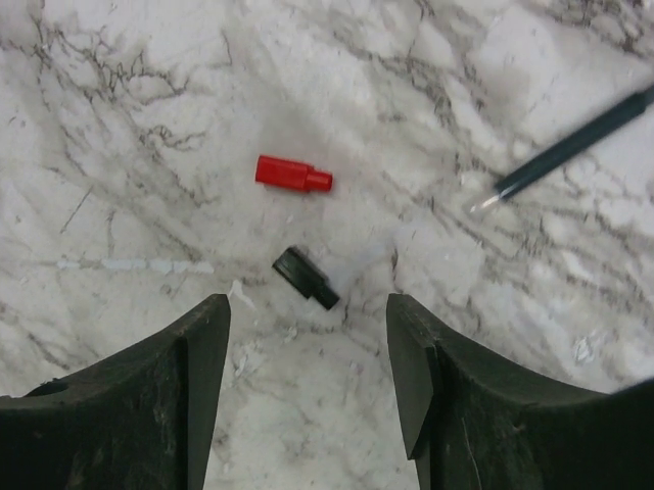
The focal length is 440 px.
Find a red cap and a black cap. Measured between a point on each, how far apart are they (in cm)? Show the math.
Red cap: at (293, 173), depth ≈ 19.7 cm
Black cap: at (305, 277), depth ≈ 20.1 cm
Gap across the image ≈ 4.7 cm
Depth gap = 20.1 − 19.7 = 0.4 cm
Total distance = √(gap across the image² + depth gap²) = √(4.7² + 0.4²) = 4.7 cm
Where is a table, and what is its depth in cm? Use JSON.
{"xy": [46, 123], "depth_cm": 23.0}
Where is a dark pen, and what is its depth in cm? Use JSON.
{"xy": [609, 123], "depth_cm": 17.8}
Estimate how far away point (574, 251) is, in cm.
18.9
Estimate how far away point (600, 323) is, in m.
0.19
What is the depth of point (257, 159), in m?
0.21
